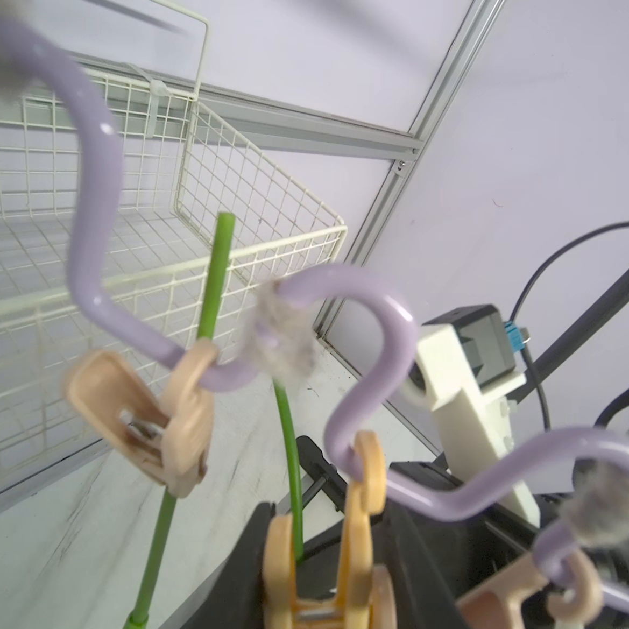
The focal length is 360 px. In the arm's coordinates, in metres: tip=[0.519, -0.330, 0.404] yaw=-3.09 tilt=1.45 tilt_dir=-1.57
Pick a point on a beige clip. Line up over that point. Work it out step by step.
Beige clip: at (356, 617)
Going straight down, the gripper lands at: (332, 523)
Error right in the picture ≈ 0.001 m
Error up in the picture ≈ -0.023 m
Picture right, in the arm's axes = (cos(yaw), sin(yaw)) = (cos(-3.09), sin(-3.09)) = (-0.999, -0.052)
Picture up, in the arm's axes = (-sin(yaw), cos(yaw)) = (0.052, -0.999)
Move = error right · picture right + error up · picture up = 0.001 · (-0.999, -0.052) + (-0.023) · (0.052, -0.999) = (-0.002, 0.023) m
New position = tip + move = (0.519, -0.330) + (-0.002, 0.023) = (0.517, -0.307) m
Distance to move = √((-0.002)² + 0.023²) = 0.023 m
Lined up before the move (within 0.02 m)? 0.023 ≥ 0.02, so no
